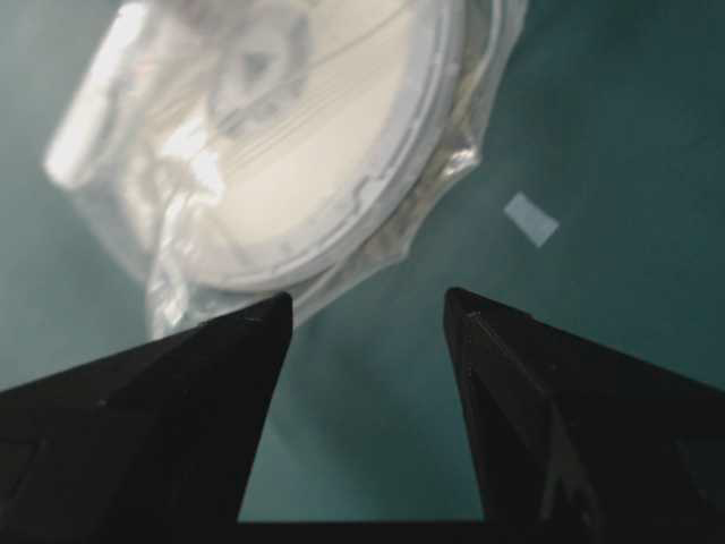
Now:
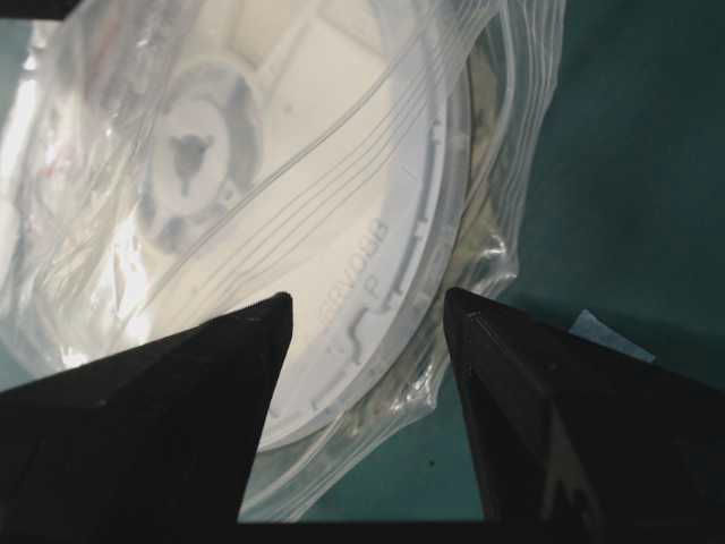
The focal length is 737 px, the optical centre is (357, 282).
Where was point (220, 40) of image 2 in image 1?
out of view
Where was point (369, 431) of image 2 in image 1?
[357, 268]
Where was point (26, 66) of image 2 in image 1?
out of view
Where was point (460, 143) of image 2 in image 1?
[452, 70]
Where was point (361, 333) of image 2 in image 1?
[362, 194]
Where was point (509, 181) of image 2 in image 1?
[480, 97]
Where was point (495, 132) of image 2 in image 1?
[476, 63]
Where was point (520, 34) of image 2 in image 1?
out of view
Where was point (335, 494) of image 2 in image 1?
[325, 314]
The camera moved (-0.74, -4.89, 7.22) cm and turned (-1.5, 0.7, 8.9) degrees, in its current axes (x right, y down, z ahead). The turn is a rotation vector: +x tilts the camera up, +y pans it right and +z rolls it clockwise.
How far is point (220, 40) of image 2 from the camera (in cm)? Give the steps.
In image 1: out of view, so can't triangulate
Depth by eye ≈ 21.6 cm
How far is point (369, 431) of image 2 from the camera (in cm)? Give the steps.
In image 1: (357, 268)
Lens distortion: small
Without the rotation = (357, 268) rotated by (1.5, -0.7, -8.9) degrees = (344, 250)
Shift in y = 250 - 431 = -181 px
Pixels from centre = 250 - 282 = -32 px
Depth = (focal length * move down - pixels from centre * move ahead) / shift = (737 * (-4.89) - (-32) * 7.22) / (-181) = (-3603.93 - (-231.04)) / (-181) = -3372.89 / (-181) = 18.6 cm
